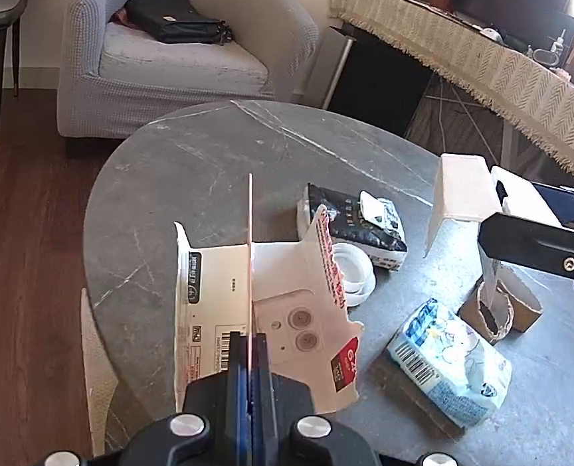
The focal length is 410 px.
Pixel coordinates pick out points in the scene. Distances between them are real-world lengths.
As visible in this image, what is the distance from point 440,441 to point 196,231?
0.621 ft

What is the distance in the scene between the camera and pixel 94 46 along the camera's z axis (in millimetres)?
863

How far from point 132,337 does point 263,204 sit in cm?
14.9

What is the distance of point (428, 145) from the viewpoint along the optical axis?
1.785m

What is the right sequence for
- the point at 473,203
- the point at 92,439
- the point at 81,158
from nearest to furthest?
the point at 473,203 → the point at 92,439 → the point at 81,158

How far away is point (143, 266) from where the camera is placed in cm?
21.3

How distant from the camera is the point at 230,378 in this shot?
3.72 inches

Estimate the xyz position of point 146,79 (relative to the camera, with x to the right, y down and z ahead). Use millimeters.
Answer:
(-359, -405, 970)

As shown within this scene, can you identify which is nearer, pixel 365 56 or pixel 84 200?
pixel 84 200

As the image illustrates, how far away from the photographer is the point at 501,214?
145 millimetres

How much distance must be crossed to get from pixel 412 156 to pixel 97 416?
0.638 m

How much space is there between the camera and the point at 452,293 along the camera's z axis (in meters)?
0.291

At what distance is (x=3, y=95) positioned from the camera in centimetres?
128.5

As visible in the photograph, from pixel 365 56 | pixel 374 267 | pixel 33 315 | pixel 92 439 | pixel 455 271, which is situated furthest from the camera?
pixel 365 56

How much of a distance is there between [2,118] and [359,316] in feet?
4.830

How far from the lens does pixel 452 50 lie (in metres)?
1.114

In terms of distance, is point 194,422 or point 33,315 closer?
point 194,422

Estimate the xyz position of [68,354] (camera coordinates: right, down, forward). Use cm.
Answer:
(-40.4, 22.9, 66.1)

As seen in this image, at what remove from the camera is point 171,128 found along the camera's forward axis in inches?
13.43

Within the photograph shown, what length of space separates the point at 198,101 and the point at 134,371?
3.356 ft

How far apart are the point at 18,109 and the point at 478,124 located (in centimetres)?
181.7

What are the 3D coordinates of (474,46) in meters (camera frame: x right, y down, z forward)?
(0.567, -0.550, 1.036)

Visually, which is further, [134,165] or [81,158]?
[81,158]
